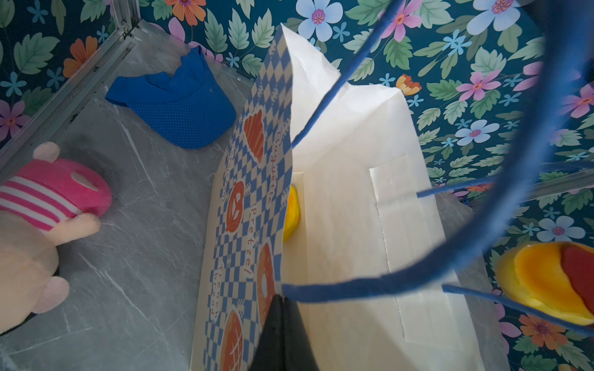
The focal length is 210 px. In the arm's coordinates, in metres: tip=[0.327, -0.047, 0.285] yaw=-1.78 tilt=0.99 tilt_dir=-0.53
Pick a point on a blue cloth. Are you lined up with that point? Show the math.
Blue cloth: at (184, 106)
Where the gripper would land if lowered straight down: (206, 299)
Gap right in the image ≈ -0.088 m
Gap up in the image ≈ 0.293 m
Image right, in the arm's axes = (cos(yaw), sin(yaw)) = (cos(-1.78), sin(-1.78)) = (-0.208, -0.978)
Image up, in the arm's axes = (-sin(yaw), cos(yaw)) = (0.978, -0.208)
Move = gap right × image right + gap up × image up = -0.088 × (-0.208, -0.978) + 0.293 × (0.978, -0.208) = (0.305, 0.025) m
New position = tip + move = (0.327, -0.047) + (0.305, 0.025) = (0.632, -0.022) m
Distance to move = √(0.305² + 0.025²) = 0.306 m
Lined up (within 0.02 m)? 0.306 ≥ 0.02, so no
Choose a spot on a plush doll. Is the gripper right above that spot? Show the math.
Plush doll: at (56, 197)
Where the gripper would land if lowered straight down: (206, 299)
Gap right in the image ≈ -0.182 m
Gap up in the image ≈ 0.097 m
Image right, in the arm's axes = (cos(yaw), sin(yaw)) = (cos(-1.78), sin(-1.78)) = (-0.208, -0.978)
Image up, in the arm's axes = (-sin(yaw), cos(yaw)) = (0.978, -0.208)
Move = gap right × image right + gap up × image up = -0.182 × (-0.208, -0.978) + 0.097 × (0.978, -0.208) = (0.133, 0.158) m
New position = tip + move = (0.327, -0.047) + (0.133, 0.158) = (0.460, 0.111) m
Distance to move = √(0.133² + 0.158²) = 0.207 m
Lined up (within 0.02 m)? 0.207 ≥ 0.02, so no
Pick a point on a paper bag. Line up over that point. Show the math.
Paper bag: at (368, 146)
Where the gripper would land if lowered straight down: (206, 299)
Gap right in the image ≈ 0.117 m
Gap up in the image ≈ 0.140 m
Image right, in the arm's axes = (cos(yaw), sin(yaw)) = (cos(-1.78), sin(-1.78)) = (-0.208, -0.978)
Image up, in the arm's axes = (-sin(yaw), cos(yaw)) = (0.978, -0.208)
Move = gap right × image right + gap up × image up = 0.117 × (-0.208, -0.978) + 0.140 × (0.978, -0.208) = (0.113, -0.144) m
New position = tip + move = (0.327, -0.047) + (0.113, -0.144) = (0.440, -0.191) m
Distance to move = √(0.113² + (-0.144)²) = 0.183 m
Lined up already (within 0.02 m)? 0.183 ≥ 0.02, so no
